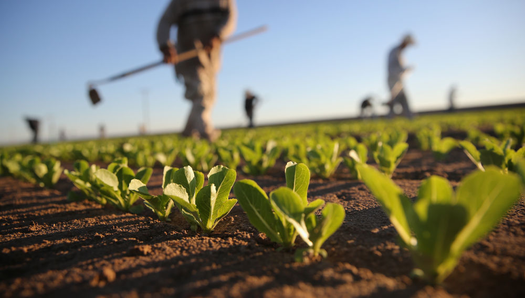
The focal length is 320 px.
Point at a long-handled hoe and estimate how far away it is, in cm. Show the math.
Position in the image: (154, 64)
Edge pixels: (87, 91), (265, 27)
Span in the image = sqrt((265 - 87)^2 + (91 - 27)^2) = 189 px
True span: about 151.3 cm
Depth = focal length * true span / span in the image = 320 * 151.3 / 189 = 256.2 cm
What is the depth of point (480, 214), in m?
0.50
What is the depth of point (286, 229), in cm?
61.4
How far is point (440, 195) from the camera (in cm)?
52.7
